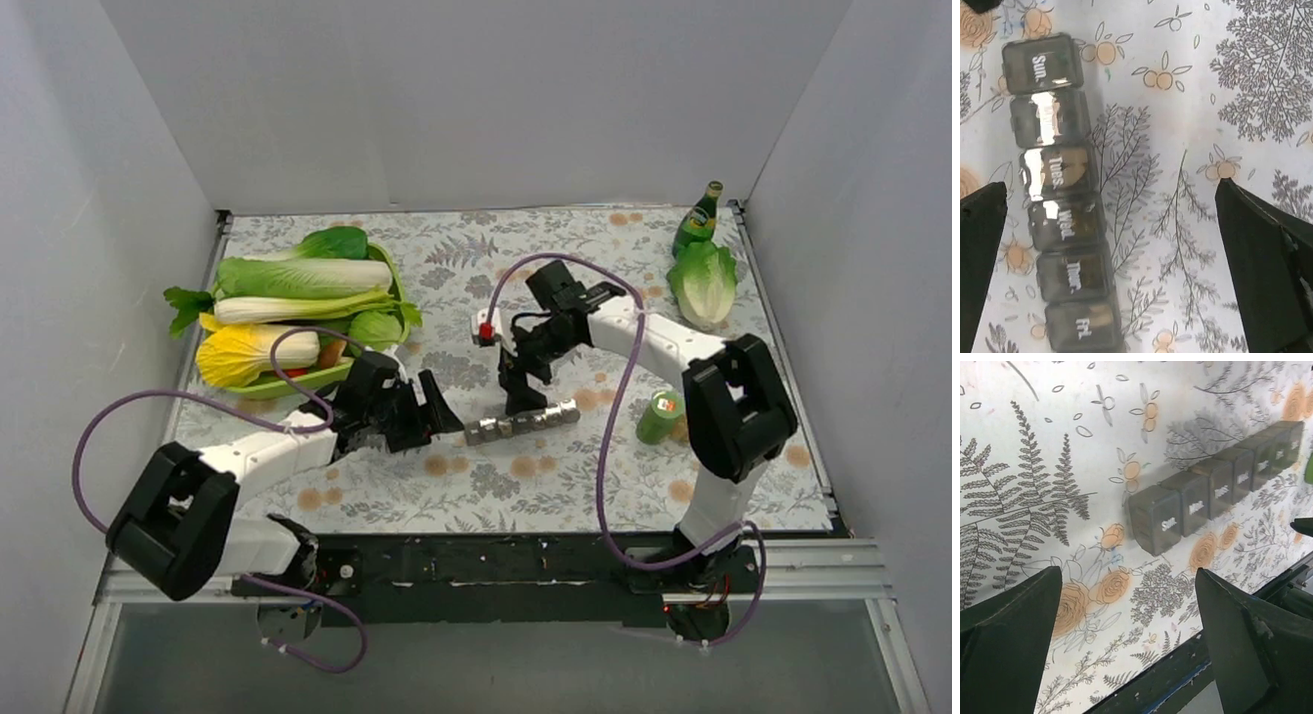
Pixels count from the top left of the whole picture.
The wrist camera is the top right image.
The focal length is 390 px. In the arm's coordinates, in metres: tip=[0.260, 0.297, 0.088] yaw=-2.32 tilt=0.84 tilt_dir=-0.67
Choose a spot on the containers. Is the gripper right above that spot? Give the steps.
Containers: at (1058, 197)
Going straight down, the gripper lands at: (1123, 171)
Error right in the image ≈ -0.033 m
Error up in the image ≈ -0.012 m
Image right, in the arm's axes = (cos(yaw), sin(yaw)) = (cos(-2.32), sin(-2.32)) = (-0.681, -0.732)
Image up, in the arm's axes = (-sin(yaw), cos(yaw)) = (0.732, -0.681)
Move = error right × image right + error up × image up = -0.033 × (-0.681, -0.732) + (-0.012) × (0.732, -0.681) = (0.014, 0.032) m
Target = tip + move = (0.260, 0.297) + (0.014, 0.032) = (0.274, 0.329) m
Distance to move = √(0.014² + 0.032²) = 0.035 m
Lined up (within 0.02 m)? 0.035 ≥ 0.02, so no
